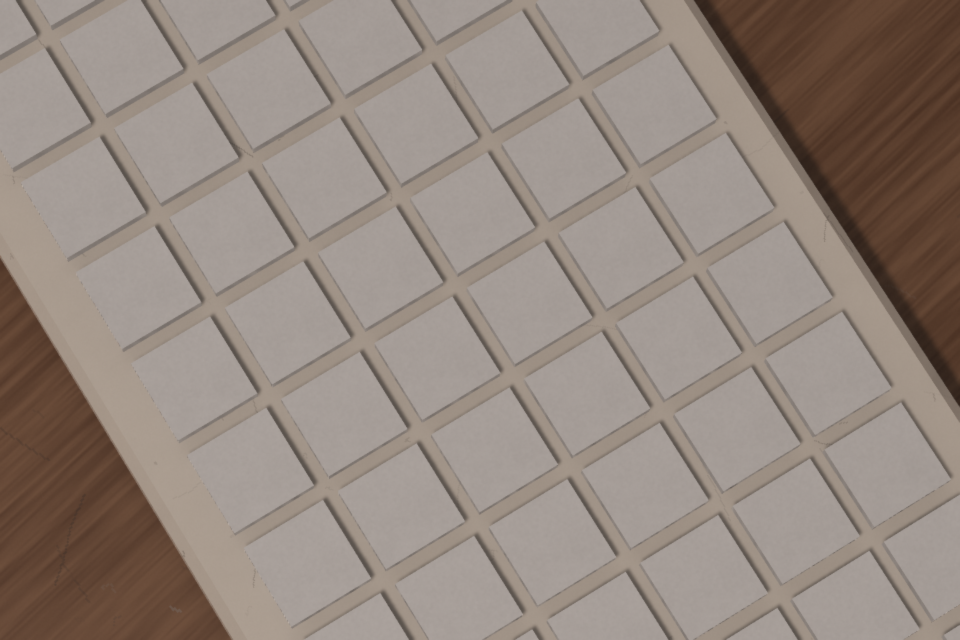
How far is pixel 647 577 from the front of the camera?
0.608 m

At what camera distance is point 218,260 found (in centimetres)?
61.6

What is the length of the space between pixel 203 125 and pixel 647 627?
11.8 cm

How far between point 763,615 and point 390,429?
0.237 ft

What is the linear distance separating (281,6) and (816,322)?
0.364ft

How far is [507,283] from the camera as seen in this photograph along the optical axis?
61.6 cm

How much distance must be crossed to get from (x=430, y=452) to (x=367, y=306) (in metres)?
0.028

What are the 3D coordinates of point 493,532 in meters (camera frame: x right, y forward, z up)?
(0.002, 0.607, -0.037)

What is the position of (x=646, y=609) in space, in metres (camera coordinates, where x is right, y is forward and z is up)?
(0.029, 0.605, -0.050)

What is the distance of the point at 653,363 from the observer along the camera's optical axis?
61.4cm

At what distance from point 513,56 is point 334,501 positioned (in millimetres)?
86

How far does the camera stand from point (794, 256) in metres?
0.619

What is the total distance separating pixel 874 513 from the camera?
0.610 m

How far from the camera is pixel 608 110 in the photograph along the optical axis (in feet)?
2.045

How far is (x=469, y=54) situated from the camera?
2.049 feet

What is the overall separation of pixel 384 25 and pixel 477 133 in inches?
1.00

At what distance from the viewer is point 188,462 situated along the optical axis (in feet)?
2.005

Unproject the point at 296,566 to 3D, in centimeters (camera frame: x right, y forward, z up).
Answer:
(-3.2, 60.5, -4.2)
